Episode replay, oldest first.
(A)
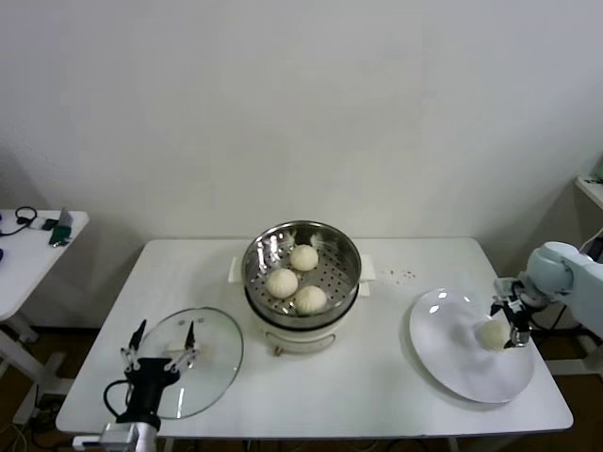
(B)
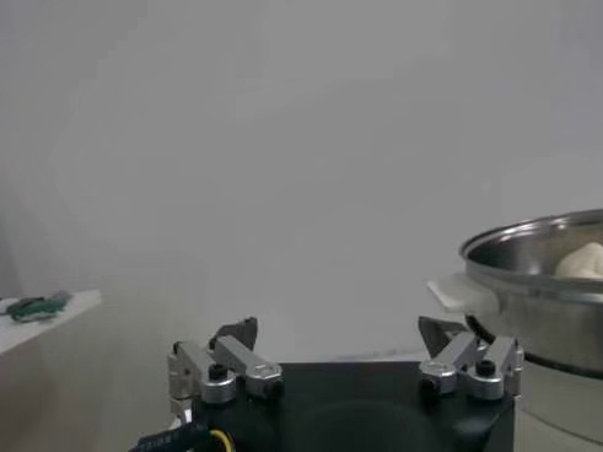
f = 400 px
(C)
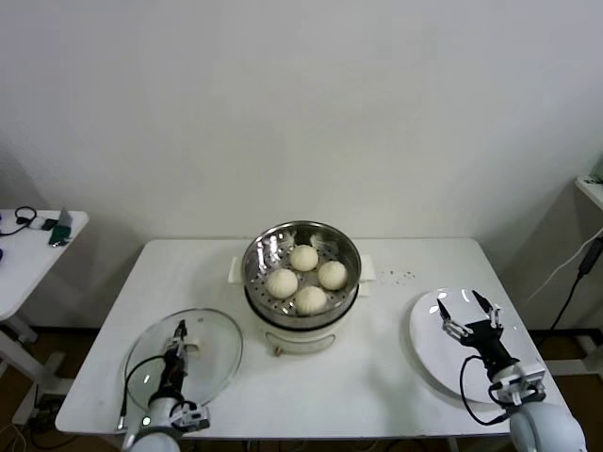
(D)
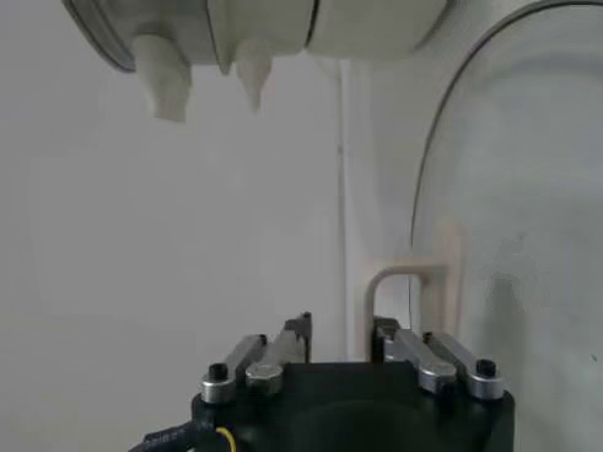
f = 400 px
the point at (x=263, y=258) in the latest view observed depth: 62.6 cm
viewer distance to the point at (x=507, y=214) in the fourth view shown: 21.0 cm
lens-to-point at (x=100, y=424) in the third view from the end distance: 79.5 cm
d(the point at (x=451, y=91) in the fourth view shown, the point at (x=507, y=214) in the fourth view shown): 9.7 cm
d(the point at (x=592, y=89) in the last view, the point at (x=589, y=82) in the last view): 0.3 cm
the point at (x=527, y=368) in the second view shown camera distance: 31.8 cm
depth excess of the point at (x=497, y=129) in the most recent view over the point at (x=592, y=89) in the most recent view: 6.2 cm
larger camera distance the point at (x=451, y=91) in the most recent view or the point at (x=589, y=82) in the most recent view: the point at (x=451, y=91) in the most recent view
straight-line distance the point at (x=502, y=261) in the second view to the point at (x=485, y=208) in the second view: 20.6 cm
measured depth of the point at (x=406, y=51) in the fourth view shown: 29.5 cm
